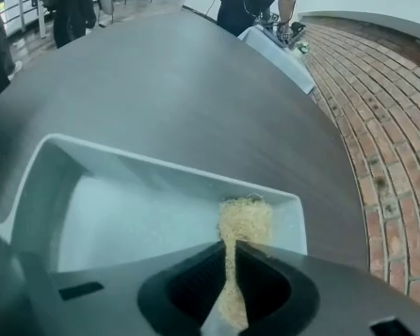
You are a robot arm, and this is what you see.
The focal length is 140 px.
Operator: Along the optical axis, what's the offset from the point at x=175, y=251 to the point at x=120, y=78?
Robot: ~1.6 inches
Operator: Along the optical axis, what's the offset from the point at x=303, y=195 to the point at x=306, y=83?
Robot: ~23.8 inches
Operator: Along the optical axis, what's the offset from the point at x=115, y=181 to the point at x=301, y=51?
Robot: ~31.9 inches
